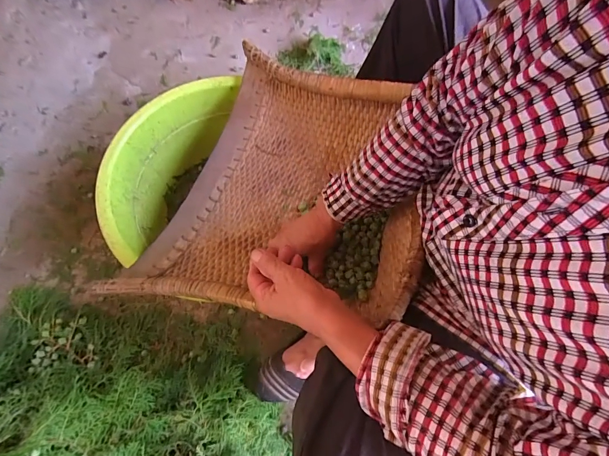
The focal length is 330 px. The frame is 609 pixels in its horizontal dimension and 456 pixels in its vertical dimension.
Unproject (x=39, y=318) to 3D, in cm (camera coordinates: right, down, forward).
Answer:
(-53.6, 18.4, 67.1)

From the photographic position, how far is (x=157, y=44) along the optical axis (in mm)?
1000

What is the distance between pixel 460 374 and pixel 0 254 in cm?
96.4

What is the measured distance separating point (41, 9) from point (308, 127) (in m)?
1.094

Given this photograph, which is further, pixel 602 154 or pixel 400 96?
pixel 400 96

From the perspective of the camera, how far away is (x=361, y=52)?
980 millimetres

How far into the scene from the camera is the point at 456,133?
1.108 ft

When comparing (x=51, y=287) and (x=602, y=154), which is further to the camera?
(x=51, y=287)

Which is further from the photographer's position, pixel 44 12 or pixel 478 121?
pixel 44 12

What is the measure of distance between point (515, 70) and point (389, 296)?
31.0 cm

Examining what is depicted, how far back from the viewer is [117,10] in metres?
1.062

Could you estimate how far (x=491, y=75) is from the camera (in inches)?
10.14

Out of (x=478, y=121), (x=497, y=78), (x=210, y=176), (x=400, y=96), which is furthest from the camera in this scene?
(x=210, y=176)

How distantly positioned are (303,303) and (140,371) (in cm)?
44.2

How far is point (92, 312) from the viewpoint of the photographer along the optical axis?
0.694 metres

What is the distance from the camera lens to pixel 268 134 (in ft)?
2.114

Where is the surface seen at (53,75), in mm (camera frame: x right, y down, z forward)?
(-721, -438, 955)

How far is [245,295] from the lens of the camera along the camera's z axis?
0.428 metres

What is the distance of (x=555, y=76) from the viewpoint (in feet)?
0.684

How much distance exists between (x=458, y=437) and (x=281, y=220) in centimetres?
40.1

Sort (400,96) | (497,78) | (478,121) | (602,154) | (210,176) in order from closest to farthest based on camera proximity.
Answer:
(602,154) < (497,78) < (478,121) < (400,96) < (210,176)

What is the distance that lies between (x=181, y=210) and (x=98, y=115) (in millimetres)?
528

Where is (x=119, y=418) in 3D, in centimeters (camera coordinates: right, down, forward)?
(-31.6, 32.5, 56.5)
